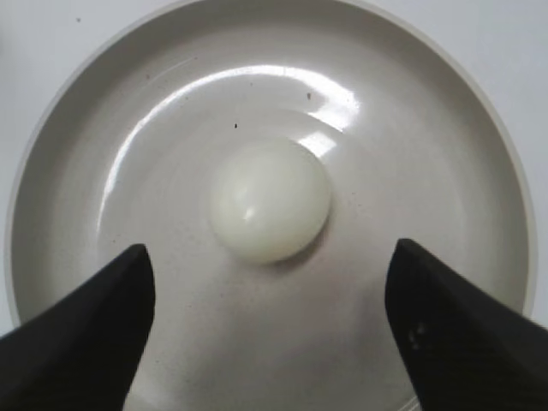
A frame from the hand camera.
1. From this vantage point, how far off is point (1,139), in centimeters? A rough figure will do.
22
2. Find the distance between point (82,300) and point (24,364). I need it in centimeters. A rough figure will do.
2
3. distance from camera to point (331,268), in centimeters? A rough figure will do.
18
4. How far is point (1,139) to point (84,331), in centimeters? A rough figure will do.
18
5. How far back from the lens is point (24,364), in centimeters? A rough figure will do.
7
6. In the actual world, point (12,337) is how far from point (331,268), in centimeters? A rough figure will do.
13
